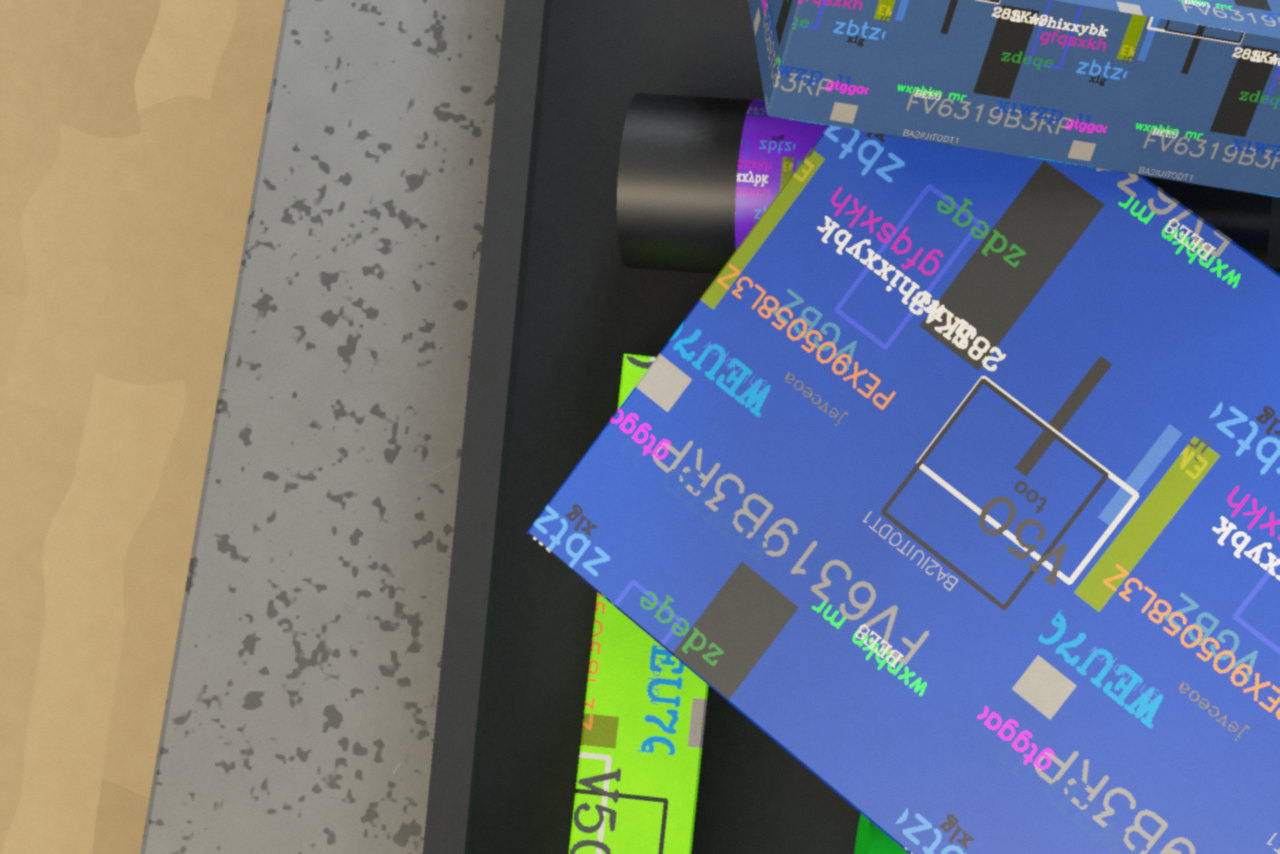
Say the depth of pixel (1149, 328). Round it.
89 cm

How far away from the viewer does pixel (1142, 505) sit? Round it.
89 cm

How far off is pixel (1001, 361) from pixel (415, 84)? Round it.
27 cm

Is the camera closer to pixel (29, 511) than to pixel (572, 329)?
nope

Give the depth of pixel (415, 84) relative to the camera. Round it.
107 cm

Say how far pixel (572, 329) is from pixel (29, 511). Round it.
96 cm

